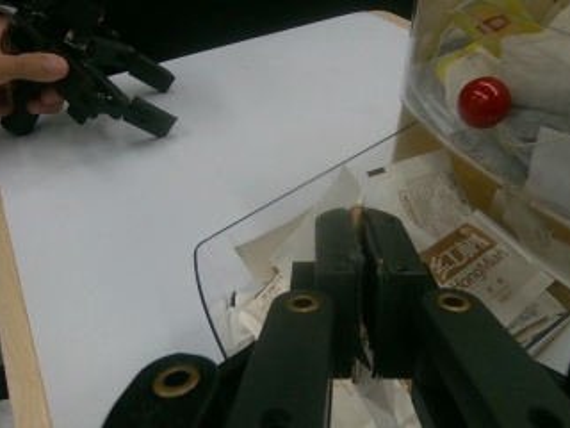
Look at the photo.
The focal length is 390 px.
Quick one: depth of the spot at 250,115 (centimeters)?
About 37.3 cm
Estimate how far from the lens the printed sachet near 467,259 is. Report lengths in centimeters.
About 17.3 cm
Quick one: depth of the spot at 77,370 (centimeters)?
About 21.2 cm
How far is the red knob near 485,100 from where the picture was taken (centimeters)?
About 12.3 cm
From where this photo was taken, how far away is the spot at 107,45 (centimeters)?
About 35.8 cm
